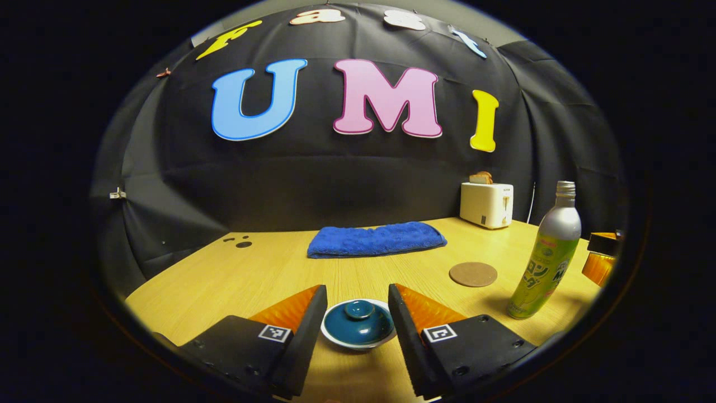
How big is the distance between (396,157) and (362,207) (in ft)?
0.72

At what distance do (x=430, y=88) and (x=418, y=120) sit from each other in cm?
17.2

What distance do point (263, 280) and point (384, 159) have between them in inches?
19.85

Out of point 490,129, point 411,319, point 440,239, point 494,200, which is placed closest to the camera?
point 411,319

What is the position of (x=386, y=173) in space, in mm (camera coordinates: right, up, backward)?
(93, 119, -566)

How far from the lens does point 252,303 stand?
0.21 m

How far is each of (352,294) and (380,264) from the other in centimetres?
12.1

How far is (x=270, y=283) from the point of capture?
0.29 meters

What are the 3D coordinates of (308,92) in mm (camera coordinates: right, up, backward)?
(-149, 390, -430)

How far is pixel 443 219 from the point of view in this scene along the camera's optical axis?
2.206ft

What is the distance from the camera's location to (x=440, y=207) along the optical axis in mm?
645

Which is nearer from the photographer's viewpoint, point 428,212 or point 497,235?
point 497,235

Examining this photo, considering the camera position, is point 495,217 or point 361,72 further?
point 495,217

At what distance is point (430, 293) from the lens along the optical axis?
237mm

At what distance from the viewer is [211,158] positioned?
437mm

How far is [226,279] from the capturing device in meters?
0.27

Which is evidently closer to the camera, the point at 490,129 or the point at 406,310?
the point at 406,310

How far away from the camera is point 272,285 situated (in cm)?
27.9

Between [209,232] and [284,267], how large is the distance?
18.24 inches

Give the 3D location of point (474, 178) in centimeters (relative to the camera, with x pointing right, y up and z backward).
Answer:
(45.9, 12.2, -58.7)

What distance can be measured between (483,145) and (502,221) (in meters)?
0.36

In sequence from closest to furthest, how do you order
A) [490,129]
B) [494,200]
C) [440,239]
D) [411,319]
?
1. [411,319]
2. [440,239]
3. [494,200]
4. [490,129]

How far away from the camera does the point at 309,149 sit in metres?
0.50
